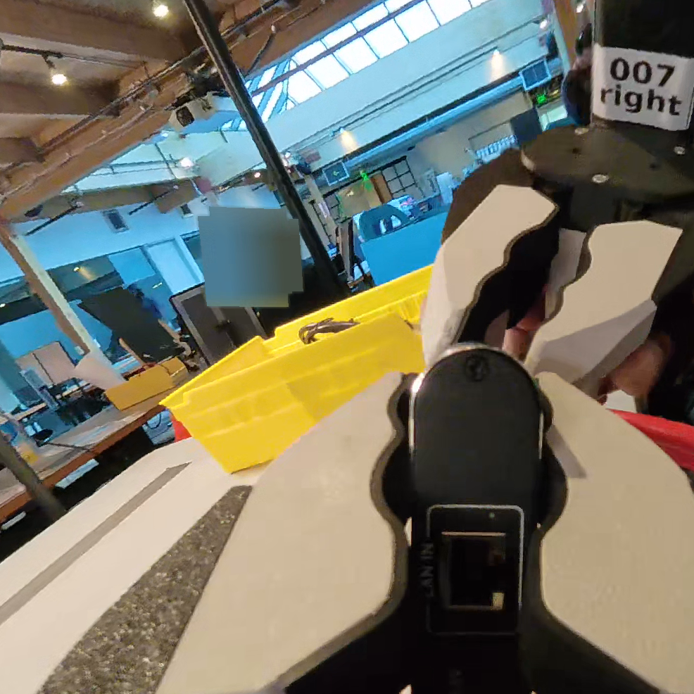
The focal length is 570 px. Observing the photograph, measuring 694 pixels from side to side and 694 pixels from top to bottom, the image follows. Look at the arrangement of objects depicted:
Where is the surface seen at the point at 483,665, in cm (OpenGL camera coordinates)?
(2.3, -5.4, -8.7)

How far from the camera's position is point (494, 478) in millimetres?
89

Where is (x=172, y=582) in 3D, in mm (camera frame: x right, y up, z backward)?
(-22, -32, -79)

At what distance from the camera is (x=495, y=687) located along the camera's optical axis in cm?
8.7

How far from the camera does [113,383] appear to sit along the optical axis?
2874 mm

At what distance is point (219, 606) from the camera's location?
0.074 metres

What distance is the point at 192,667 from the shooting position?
0.217 ft

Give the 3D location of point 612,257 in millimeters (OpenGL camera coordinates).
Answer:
(83, 28, -169)

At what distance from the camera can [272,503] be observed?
0.091 m

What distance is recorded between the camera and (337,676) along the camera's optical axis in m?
0.063

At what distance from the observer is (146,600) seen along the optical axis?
77 millimetres

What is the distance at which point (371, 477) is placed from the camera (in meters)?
0.094
